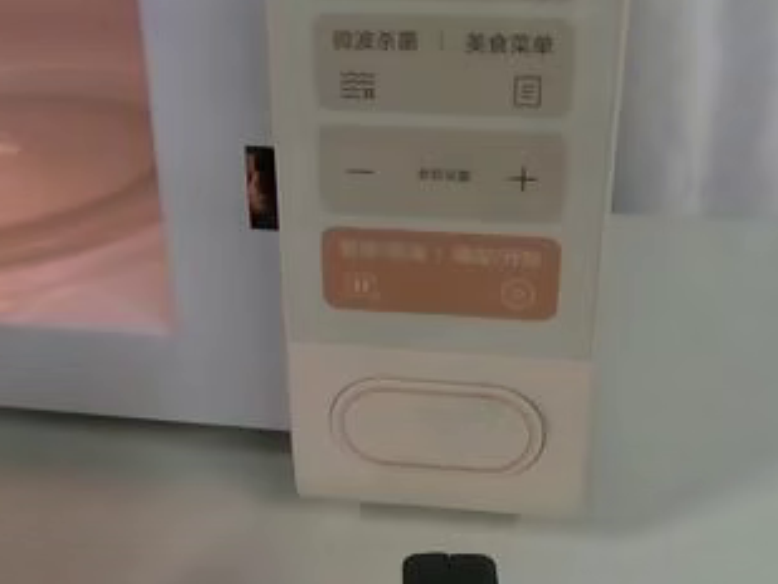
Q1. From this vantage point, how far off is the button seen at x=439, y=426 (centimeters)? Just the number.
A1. 26.4

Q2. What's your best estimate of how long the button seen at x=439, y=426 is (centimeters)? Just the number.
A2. 5.7

